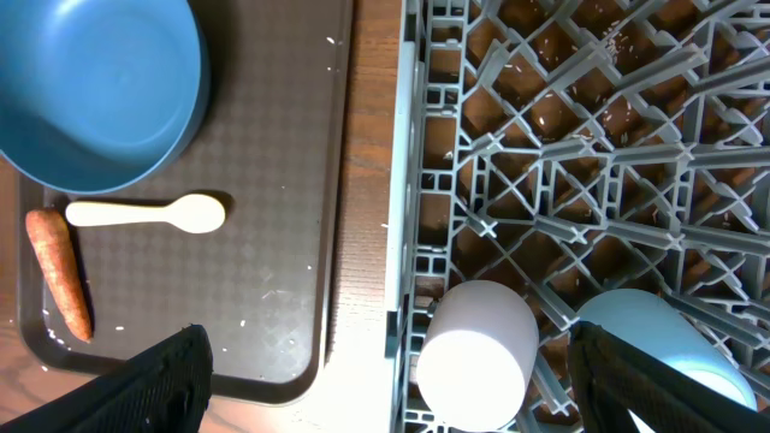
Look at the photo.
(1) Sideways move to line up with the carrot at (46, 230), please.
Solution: Close to 29.8 cm to the left.
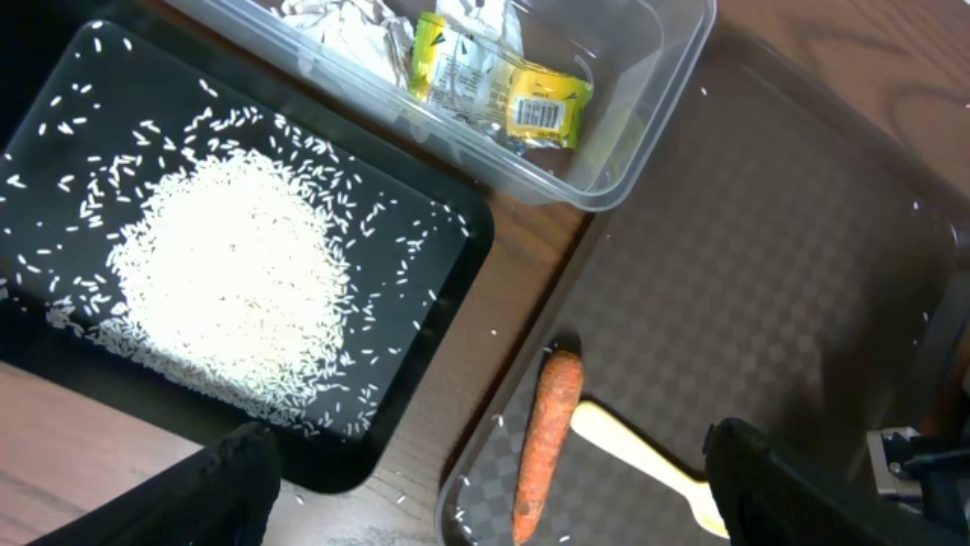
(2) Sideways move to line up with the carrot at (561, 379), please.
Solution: Close to 4.5 cm to the right.
